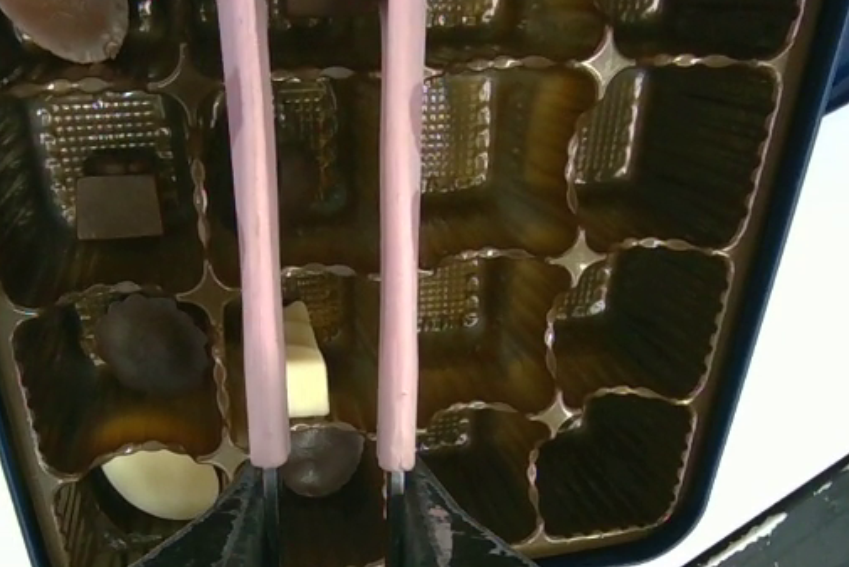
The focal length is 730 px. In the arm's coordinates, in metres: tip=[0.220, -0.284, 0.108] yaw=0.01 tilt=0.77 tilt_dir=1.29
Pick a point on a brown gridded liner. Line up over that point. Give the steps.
Brown gridded liner: pixel (604, 46)
Going straight down, the gripper lands at: (260, 390)
Error right in the picture ≈ 0.061 m
Error up in the picture ≈ 0.087 m
Picture right, in the arm's axes = (cos(yaw), sin(yaw)) = (cos(0.01), sin(0.01)) = (1.000, 0.010)
Picture up, in the arm's axes = (-sin(yaw), cos(yaw)) = (-0.010, 1.000)
Move = error right × picture right + error up × picture up = 0.061 × (1.000, 0.010) + 0.087 × (-0.010, 1.000) = (0.060, 0.088) m
Target = tip + move = (0.220, -0.284) + (0.060, 0.088) = (0.280, -0.196) m
Length of the move = √(0.060² + 0.088²) = 0.107 m
Already lined up (within 0.02 m)? 0.107 ≥ 0.02, so no
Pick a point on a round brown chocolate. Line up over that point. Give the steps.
Round brown chocolate: pixel (148, 333)
Going straight down, the gripper lands at: (260, 390)
Error right in the picture ≈ -0.036 m
Error up in the picture ≈ 0.024 m
Picture right, in the arm's axes = (cos(yaw), sin(yaw)) = (cos(0.01), sin(0.01)) = (1.000, 0.010)
Picture up, in the arm's axes = (-sin(yaw), cos(yaw)) = (-0.010, 1.000)
Move = error right × picture right + error up × picture up = -0.036 × (1.000, 0.010) + 0.024 × (-0.010, 1.000) = (-0.036, 0.024) m
Target = tip + move = (0.220, -0.284) + (-0.036, 0.024) = (0.184, -0.260) m
Length of the move = √((-0.036)² + 0.024²) = 0.043 m
Already lined up (within 0.02 m)? 0.043 ≥ 0.02, so no
